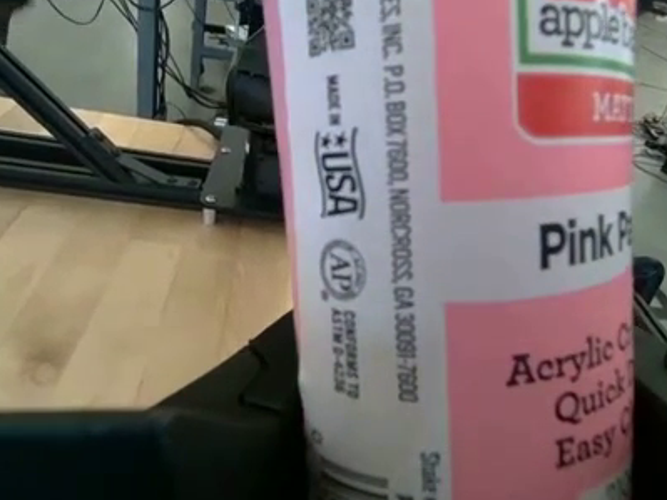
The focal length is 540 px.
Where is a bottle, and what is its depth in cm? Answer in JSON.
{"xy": [467, 198], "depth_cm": 5.4}
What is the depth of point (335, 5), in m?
0.06
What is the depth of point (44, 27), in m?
2.85
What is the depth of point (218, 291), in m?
0.45
